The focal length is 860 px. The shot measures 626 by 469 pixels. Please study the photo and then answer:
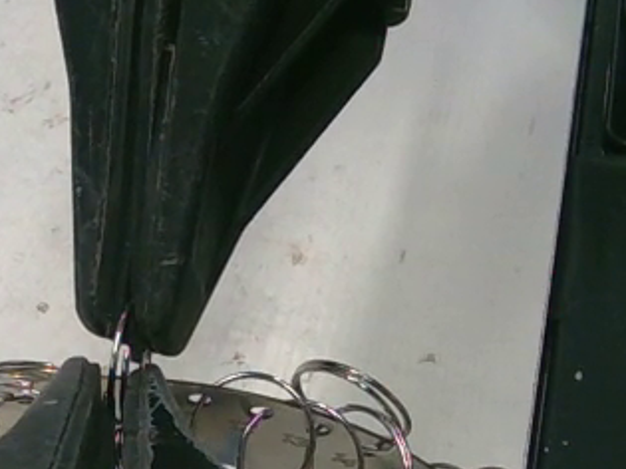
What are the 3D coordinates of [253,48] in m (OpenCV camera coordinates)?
(-0.009, -0.027, 0.127)

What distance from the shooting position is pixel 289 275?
359mm

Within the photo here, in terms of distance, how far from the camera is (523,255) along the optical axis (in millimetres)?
367

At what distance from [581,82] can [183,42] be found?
0.350m

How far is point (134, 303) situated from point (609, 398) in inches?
9.08

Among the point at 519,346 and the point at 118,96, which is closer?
the point at 118,96

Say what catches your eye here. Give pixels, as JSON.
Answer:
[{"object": "keyring", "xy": [303, 450]}]

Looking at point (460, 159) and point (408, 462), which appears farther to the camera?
point (460, 159)

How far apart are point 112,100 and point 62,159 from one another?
29.4 cm

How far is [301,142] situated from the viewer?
16.2 cm

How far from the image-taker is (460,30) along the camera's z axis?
0.467 metres

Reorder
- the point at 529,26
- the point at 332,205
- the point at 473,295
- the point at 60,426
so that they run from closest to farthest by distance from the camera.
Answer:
the point at 60,426, the point at 473,295, the point at 332,205, the point at 529,26

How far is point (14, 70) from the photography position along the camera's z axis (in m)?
0.455

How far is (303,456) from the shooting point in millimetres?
283

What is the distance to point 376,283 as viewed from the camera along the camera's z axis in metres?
0.357

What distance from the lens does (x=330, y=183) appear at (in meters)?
0.394

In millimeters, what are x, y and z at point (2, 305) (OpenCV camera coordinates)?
(-132, 30, 349)

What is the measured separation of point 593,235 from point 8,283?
0.796 ft
